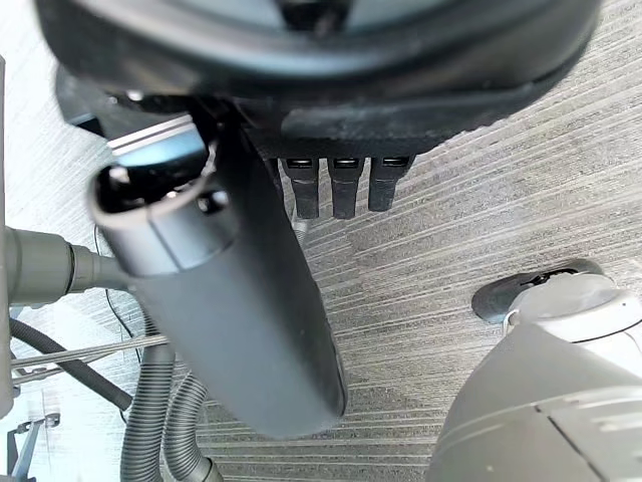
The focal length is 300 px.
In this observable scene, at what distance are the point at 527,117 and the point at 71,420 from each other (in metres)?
1.836

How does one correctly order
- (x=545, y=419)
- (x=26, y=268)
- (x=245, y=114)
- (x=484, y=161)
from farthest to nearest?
1. (x=484, y=161)
2. (x=26, y=268)
3. (x=545, y=419)
4. (x=245, y=114)

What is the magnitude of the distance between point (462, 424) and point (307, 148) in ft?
0.460

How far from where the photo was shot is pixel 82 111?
49mm

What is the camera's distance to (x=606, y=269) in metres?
0.483

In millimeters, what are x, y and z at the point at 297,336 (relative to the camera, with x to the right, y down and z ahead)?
(-6, 20, 64)

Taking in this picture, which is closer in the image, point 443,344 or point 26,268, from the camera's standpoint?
point 26,268

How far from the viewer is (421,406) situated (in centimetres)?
61.3

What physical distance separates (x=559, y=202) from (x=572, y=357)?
465 mm

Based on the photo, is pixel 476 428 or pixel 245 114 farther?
pixel 476 428

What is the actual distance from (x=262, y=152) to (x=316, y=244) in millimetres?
660

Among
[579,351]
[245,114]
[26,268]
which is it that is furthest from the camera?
[26,268]

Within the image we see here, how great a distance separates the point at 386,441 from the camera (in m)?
0.643

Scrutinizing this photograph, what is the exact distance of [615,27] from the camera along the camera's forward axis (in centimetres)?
48.9

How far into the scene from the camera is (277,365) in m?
0.063

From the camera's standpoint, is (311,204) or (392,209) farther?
(392,209)

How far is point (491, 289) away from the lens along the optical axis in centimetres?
53.9

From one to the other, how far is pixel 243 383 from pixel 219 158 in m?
0.045

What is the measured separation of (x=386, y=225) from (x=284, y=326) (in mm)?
621

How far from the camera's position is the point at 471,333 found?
0.572 meters

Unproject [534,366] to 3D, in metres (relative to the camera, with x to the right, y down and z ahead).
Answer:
(0.115, 0.066, 0.165)

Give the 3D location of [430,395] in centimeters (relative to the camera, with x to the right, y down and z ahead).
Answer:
(21.3, 30.2, 60.5)

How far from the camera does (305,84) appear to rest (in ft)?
0.147
